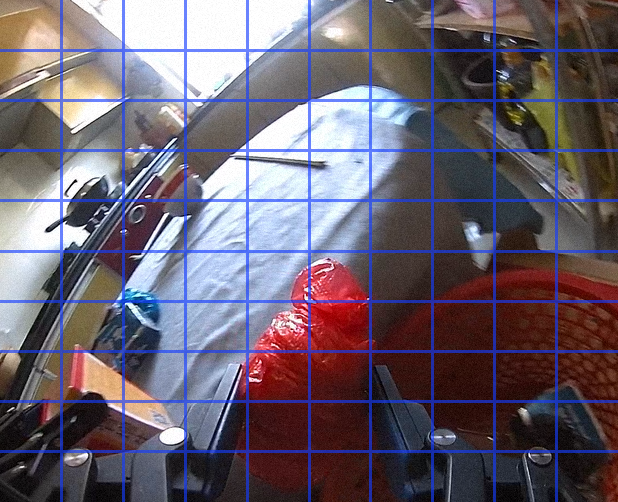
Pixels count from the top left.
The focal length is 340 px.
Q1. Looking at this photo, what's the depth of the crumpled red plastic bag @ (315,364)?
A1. Somewhere near 95 millimeters.

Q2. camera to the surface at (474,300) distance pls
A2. 221 millimeters, roughly.

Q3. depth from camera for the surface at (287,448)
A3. Close to 100 millimeters.

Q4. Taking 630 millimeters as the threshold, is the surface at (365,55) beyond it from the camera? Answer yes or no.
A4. yes

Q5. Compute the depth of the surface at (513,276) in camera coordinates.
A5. About 203 millimeters.

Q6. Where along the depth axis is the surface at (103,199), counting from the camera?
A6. Roughly 1353 millimeters from the viewpoint.

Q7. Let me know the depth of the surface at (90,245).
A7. Its depth is about 959 millimeters.

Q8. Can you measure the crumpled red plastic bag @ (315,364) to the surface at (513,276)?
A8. Just about 177 millimeters.

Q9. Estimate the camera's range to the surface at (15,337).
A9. About 977 millimeters from the camera.

